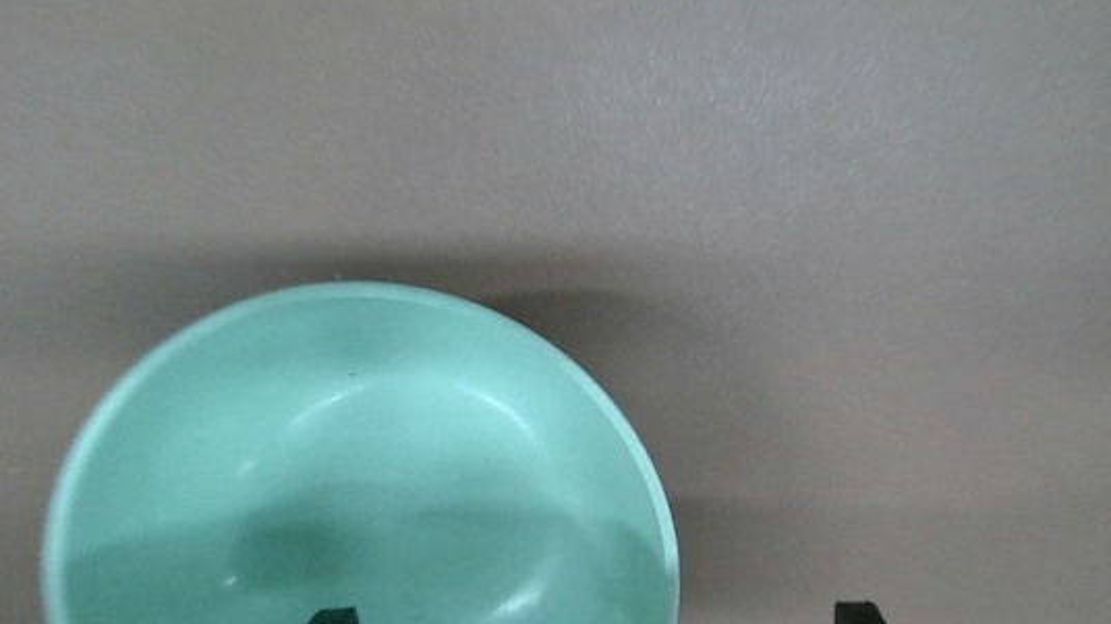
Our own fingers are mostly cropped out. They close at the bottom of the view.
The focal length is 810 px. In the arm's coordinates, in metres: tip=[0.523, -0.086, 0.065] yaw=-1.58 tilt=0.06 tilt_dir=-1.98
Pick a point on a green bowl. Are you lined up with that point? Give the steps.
Green bowl: pixel (386, 450)
Spot straight below the gripper: (599, 542)
Error right in the picture: about -0.055 m
Error up in the picture: about 0.022 m
Picture right, in the arm's axes = (cos(yaw), sin(yaw)) = (cos(-1.58), sin(-1.58)) = (-0.009, -1.000)
Picture up, in the arm's axes = (-sin(yaw), cos(yaw)) = (1.000, -0.009)
Move = error right * picture right + error up * picture up = -0.055 * (-0.009, -1.000) + 0.022 * (1.000, -0.009) = (0.022, 0.055) m
Goal = tip + move = (0.523, -0.086) + (0.022, 0.055) = (0.545, -0.031) m
Distance to move = sqrt(0.022^2 + 0.055^2) = 0.059 m
Lined up (within 0.02 m)? 0.059 >= 0.02, so no
